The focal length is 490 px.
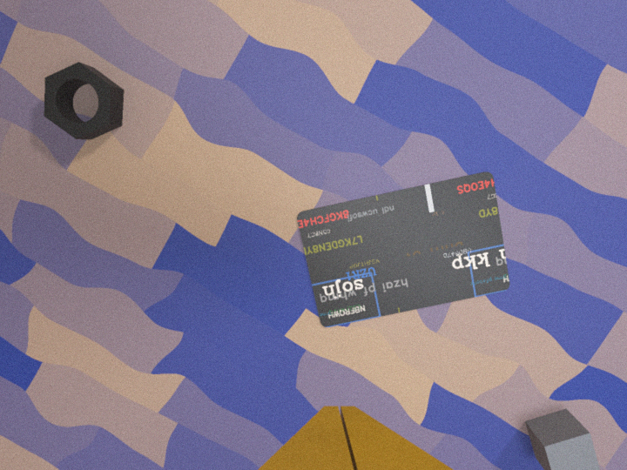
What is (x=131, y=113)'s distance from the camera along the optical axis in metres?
0.206

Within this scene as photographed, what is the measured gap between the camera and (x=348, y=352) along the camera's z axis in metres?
0.224

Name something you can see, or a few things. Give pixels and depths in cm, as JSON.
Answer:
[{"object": "cube", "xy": [562, 442], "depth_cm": 20.9}, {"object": "card", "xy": [405, 250], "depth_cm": 21.4}, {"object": "nut", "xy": [65, 92], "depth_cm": 19.7}]

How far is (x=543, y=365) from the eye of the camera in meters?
0.224

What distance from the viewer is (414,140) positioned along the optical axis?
8.15 inches

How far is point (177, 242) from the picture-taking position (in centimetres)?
21.5

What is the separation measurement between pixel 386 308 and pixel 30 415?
17.4 cm

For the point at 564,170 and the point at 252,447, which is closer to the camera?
the point at 564,170

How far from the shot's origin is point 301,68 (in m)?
0.202

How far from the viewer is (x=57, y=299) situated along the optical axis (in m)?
0.220

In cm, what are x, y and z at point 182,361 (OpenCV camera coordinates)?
(-6.0, 5.8, 22.5)

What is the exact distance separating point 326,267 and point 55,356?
13.1 centimetres

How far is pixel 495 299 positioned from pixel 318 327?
80 mm

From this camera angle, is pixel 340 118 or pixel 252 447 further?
pixel 252 447

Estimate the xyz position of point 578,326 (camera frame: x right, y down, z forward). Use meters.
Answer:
(0.120, 0.042, 0.221)

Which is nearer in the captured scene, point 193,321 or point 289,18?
point 289,18

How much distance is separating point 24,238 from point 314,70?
0.478ft

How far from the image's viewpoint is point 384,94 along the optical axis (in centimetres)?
20.4
